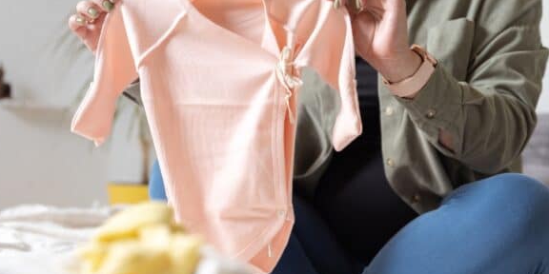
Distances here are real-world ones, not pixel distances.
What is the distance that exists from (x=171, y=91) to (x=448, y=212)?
428 millimetres

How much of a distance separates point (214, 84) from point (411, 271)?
0.38 metres

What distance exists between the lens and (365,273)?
1.06 m

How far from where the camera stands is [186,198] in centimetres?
107

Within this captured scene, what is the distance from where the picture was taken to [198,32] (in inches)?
42.6

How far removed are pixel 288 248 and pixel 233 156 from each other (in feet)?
0.70

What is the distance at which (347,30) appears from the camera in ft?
3.38

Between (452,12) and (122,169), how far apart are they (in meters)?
2.54

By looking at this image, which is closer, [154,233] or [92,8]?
[154,233]

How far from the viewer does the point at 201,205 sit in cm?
107

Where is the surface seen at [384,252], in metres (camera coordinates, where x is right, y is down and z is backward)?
(0.15, 0.16, -1.05)

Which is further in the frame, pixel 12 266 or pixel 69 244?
pixel 69 244

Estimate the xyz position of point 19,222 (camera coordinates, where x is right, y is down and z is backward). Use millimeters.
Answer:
(-549, 184, -1595)

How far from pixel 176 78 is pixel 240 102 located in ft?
0.33

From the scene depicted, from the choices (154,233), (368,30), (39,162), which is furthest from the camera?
(39,162)

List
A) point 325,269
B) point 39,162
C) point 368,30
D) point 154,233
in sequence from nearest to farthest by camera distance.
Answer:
point 154,233 < point 368,30 < point 325,269 < point 39,162

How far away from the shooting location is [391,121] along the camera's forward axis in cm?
119

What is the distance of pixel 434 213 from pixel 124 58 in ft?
1.63

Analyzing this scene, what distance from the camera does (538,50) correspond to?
3.97 feet

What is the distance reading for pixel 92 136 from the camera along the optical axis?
1068mm

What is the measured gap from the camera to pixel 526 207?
3.21 ft

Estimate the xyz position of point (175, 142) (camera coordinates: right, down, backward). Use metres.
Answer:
(-0.14, 0.01, -1.08)

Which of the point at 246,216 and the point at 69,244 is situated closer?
the point at 246,216
